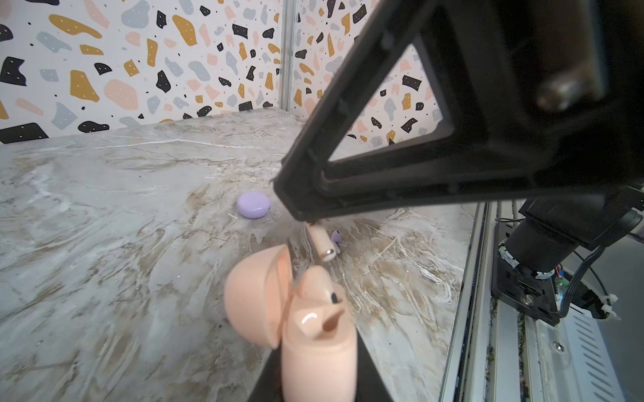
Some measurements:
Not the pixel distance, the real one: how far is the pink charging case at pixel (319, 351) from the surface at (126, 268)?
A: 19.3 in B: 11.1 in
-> B: 11.1 in
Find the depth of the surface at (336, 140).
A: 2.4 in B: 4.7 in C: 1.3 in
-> A: 2.4 in
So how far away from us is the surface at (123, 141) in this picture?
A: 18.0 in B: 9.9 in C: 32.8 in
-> A: 18.0 in
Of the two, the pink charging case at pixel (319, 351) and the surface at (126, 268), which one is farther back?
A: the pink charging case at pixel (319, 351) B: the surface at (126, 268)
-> B: the surface at (126, 268)
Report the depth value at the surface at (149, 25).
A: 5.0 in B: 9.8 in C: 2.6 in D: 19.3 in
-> D: 19.3 in
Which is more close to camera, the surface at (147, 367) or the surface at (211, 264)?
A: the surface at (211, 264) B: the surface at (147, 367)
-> B: the surface at (147, 367)
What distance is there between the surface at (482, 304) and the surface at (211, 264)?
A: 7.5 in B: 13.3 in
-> B: 13.3 in
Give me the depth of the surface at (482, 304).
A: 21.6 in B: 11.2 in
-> B: 11.2 in
